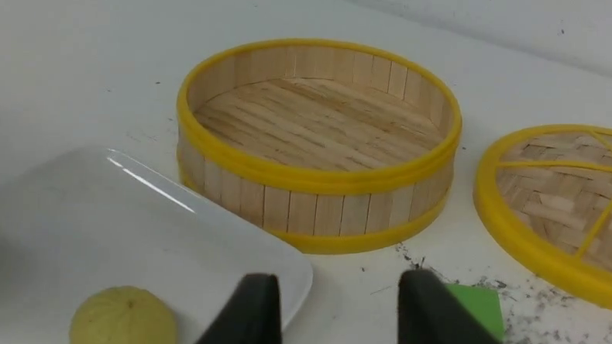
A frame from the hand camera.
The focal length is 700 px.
the basket located at 321,120 width across:
205 millimeters
farther from viewpoint the basket located at 321,120 vs the plate located at 94,225:
The basket
